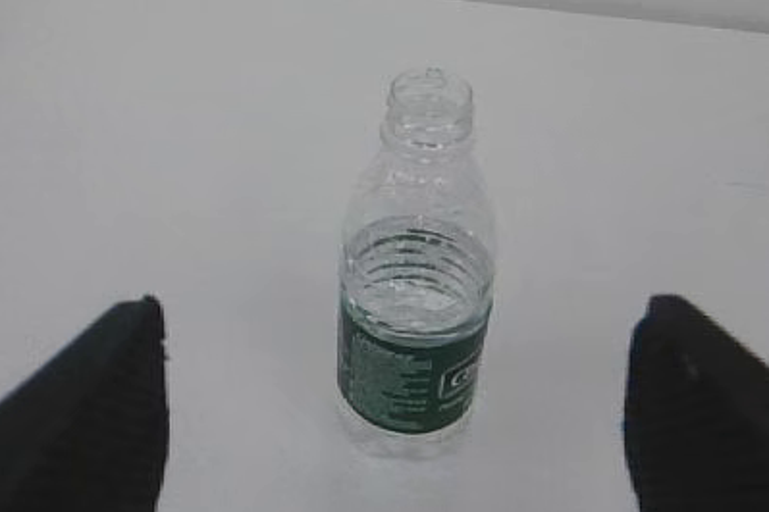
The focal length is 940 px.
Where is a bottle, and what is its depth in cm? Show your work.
Location: (419, 295)
Endpoints: (344, 250), (494, 255)
Apparent size = √((494 − 344)² + (255 − 250)²) = 150 px
Physical size ≈ 5.8 cm
Depth = focal length × physical size / apparent size = 940 × 5.8 / 150 = 36.3 cm
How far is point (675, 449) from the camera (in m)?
0.102
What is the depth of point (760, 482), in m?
0.084
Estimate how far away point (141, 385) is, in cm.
10.5
